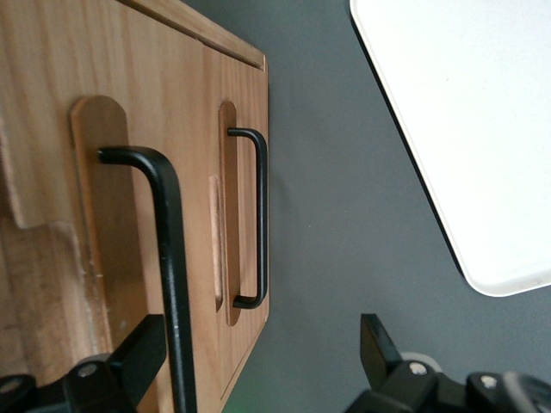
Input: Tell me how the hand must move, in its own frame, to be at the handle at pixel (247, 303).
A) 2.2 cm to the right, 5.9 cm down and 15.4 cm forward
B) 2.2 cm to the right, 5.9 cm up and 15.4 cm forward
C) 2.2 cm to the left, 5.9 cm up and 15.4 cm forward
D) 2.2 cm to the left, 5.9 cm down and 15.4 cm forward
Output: D)
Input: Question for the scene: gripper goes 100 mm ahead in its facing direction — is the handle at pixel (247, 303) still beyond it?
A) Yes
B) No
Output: A)
